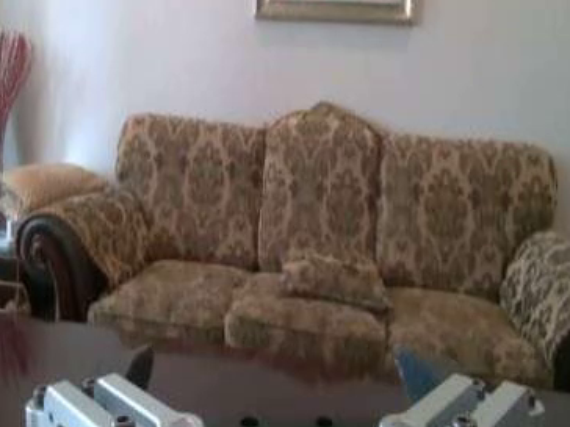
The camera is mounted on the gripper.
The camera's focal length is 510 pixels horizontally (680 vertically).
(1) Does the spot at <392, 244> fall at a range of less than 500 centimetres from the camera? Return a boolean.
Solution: True
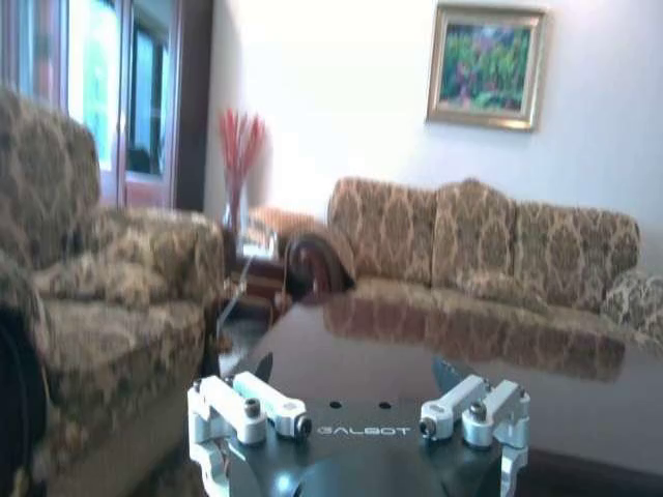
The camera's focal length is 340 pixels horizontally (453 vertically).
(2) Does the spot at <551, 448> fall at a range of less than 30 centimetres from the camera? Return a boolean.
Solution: False
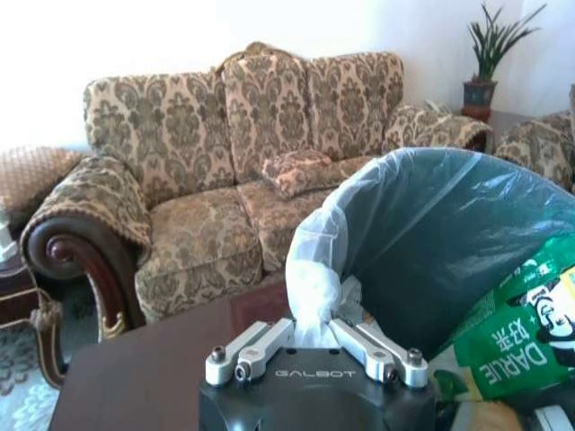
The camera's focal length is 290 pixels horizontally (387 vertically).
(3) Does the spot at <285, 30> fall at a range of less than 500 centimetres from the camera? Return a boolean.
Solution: True
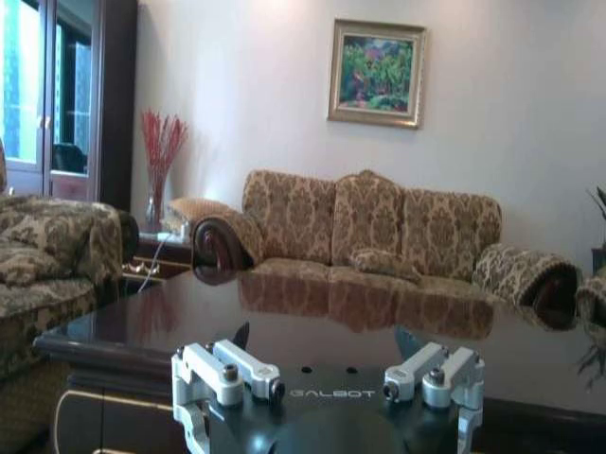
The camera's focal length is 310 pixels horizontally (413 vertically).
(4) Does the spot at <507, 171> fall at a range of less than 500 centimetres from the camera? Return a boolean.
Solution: True
